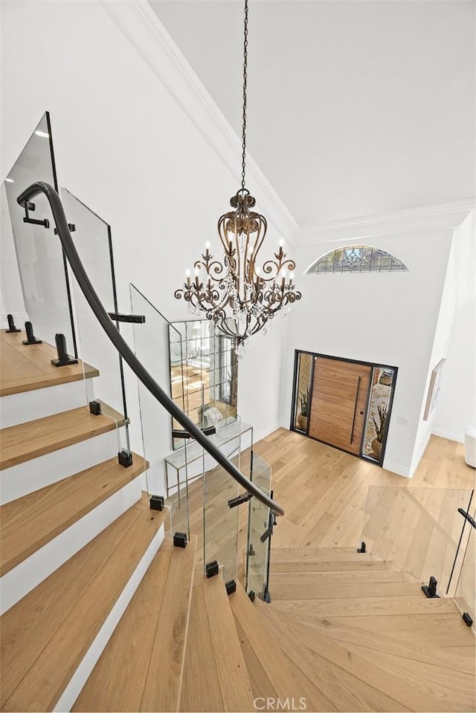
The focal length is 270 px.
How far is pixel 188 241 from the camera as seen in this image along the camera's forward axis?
3605 millimetres

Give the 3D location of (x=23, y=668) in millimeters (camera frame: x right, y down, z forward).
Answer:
(-610, 887, 778)

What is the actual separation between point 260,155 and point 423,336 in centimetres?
355

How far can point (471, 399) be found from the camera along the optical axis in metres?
5.81

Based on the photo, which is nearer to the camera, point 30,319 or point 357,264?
point 30,319

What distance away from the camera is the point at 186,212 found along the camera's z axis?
139 inches

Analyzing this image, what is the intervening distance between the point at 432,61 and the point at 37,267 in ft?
11.8

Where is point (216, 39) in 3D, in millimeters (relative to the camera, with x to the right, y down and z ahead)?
(-205, -3063, 2641)

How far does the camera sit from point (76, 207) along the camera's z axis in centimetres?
158

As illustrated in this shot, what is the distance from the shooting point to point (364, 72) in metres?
2.53

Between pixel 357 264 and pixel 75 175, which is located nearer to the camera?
pixel 75 175

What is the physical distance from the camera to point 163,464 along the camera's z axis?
346cm

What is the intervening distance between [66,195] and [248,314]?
1.36 meters

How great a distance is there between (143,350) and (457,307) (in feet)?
20.3

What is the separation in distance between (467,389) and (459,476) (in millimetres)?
2022

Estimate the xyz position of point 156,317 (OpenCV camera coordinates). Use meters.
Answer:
(-0.97, -0.46, 3.24)

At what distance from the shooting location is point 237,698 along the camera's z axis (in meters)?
1.00

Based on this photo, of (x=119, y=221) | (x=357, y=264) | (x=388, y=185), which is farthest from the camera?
(x=357, y=264)

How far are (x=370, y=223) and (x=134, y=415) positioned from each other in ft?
14.6

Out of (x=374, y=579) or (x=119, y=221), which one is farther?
(x=119, y=221)

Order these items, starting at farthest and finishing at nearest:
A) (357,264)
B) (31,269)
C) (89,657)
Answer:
(357,264) → (31,269) → (89,657)

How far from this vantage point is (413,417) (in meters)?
4.37

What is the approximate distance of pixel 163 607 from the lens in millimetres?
1143
